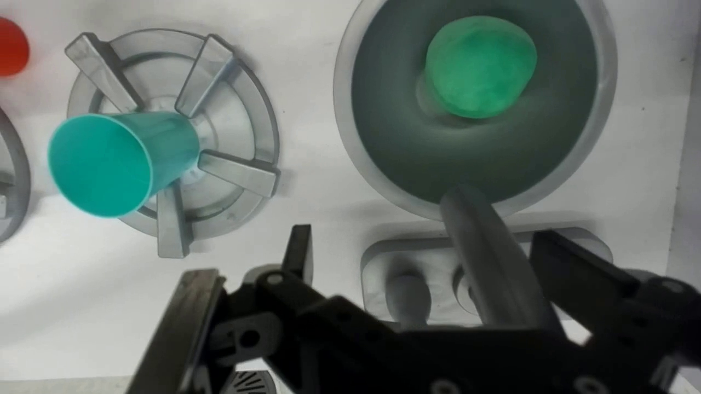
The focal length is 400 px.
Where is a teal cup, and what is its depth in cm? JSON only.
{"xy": [124, 161], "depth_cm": 21.2}
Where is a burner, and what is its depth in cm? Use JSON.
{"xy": [262, 115], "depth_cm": 25.5}
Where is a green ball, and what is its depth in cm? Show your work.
Position in the image: (481, 65)
Edge pixels: (426, 58), (532, 76)
Apparent size = sqrt((532 - 426)^2 + (76 - 58)^2) = 108 px
True size ≈ 7.3 cm
Distance = focal length * true size / apparent size = 400 * 7.3 / 108 = 27.0 cm
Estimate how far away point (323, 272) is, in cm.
30.4
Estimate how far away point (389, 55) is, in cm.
27.2
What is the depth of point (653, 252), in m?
0.29
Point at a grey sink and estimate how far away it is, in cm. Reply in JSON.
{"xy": [605, 71], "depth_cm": 25.1}
